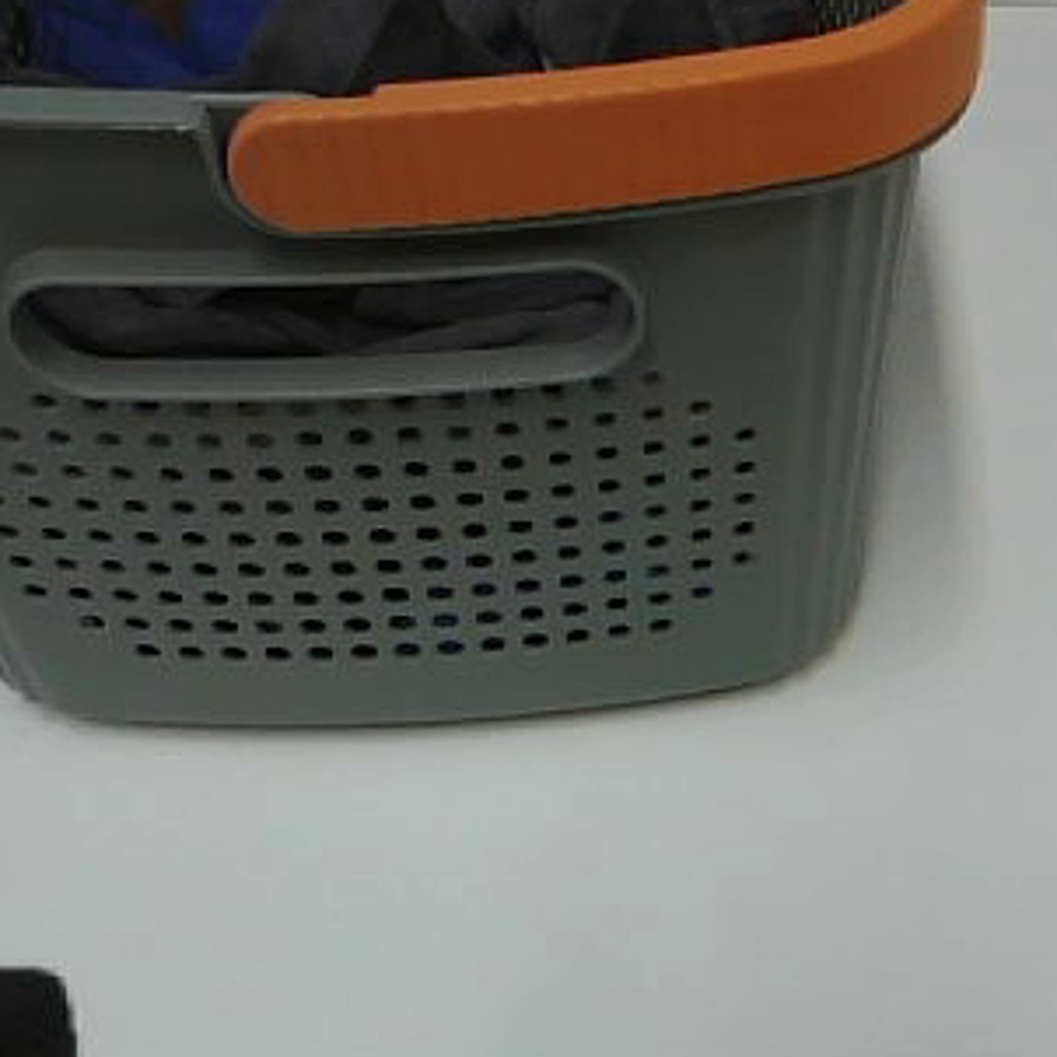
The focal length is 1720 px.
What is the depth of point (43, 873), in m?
0.42
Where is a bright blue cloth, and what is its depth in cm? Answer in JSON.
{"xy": [89, 40], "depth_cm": 52.1}
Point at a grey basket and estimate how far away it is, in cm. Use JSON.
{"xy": [362, 540], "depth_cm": 38.5}
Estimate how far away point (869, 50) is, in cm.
30.7
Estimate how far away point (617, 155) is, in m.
0.30
